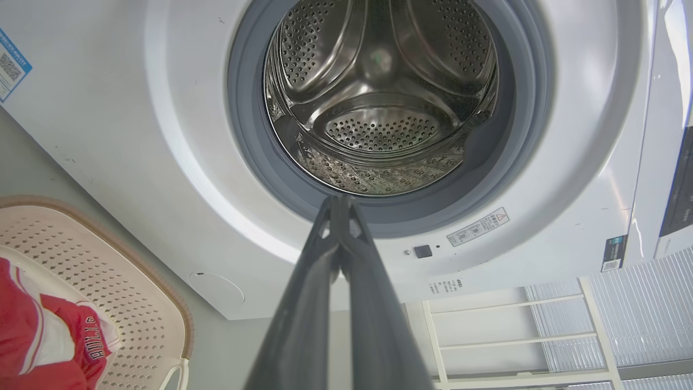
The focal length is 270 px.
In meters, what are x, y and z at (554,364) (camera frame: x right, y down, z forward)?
(1.670, 1.401, 2.040)

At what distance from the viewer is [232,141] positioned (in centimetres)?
33.8

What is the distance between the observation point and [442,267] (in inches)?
15.65

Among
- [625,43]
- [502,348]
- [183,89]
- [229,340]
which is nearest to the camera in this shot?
[625,43]

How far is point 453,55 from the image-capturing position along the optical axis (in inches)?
22.62

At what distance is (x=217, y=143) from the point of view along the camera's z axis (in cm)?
34.2

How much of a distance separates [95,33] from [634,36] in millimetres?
501

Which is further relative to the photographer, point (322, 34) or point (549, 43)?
point (322, 34)

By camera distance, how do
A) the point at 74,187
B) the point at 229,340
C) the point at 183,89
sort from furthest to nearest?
1. the point at 229,340
2. the point at 74,187
3. the point at 183,89

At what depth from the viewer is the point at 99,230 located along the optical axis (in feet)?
1.033

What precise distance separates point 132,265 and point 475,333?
2.629 m

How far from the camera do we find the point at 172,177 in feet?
1.173

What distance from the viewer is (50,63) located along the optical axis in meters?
0.288

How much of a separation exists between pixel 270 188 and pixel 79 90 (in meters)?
0.252

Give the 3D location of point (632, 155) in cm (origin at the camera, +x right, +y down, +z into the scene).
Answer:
(29.3, -3.4, 25.9)

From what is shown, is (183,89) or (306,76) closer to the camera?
(183,89)

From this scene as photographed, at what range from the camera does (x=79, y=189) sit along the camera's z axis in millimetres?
411

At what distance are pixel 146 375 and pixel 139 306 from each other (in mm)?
93

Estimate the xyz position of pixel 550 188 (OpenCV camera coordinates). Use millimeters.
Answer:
(241, 0, 308)

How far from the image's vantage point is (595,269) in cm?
34.9

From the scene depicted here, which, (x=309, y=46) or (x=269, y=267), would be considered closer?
(x=269, y=267)

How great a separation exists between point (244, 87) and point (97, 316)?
1.324 ft

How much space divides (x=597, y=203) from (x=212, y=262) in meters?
0.552
